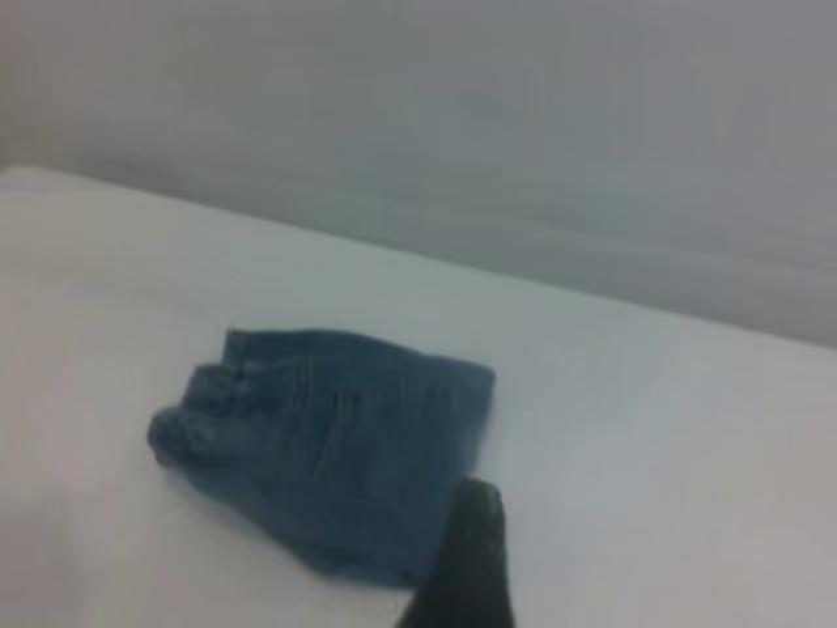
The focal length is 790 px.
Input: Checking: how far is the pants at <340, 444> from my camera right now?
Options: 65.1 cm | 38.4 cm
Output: 65.1 cm
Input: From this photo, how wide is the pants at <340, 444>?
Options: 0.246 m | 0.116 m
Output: 0.246 m
